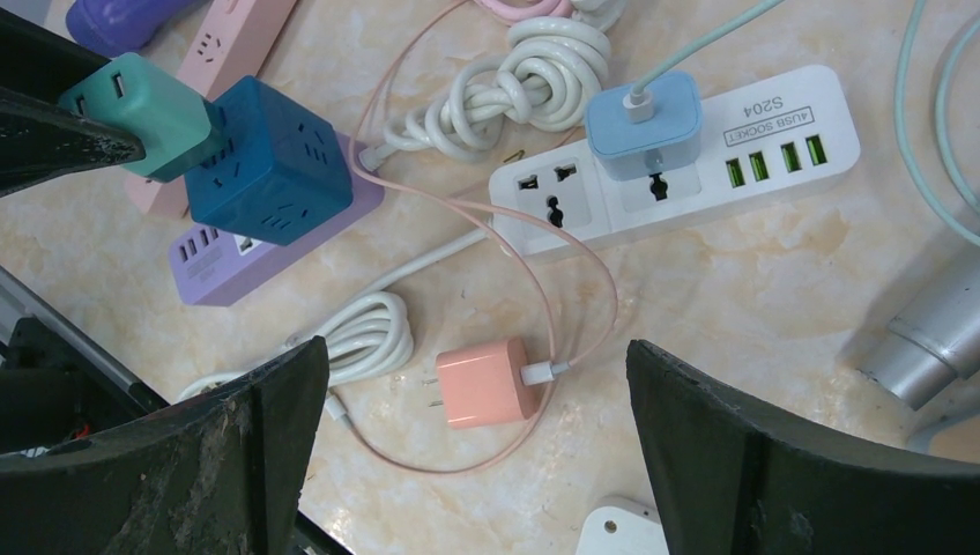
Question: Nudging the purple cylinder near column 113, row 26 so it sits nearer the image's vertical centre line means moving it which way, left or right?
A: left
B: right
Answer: B

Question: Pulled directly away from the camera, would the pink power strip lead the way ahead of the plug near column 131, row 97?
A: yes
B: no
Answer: A

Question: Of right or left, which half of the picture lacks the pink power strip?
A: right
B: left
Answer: A

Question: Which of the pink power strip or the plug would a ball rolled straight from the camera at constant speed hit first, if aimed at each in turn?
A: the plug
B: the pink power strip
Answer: A

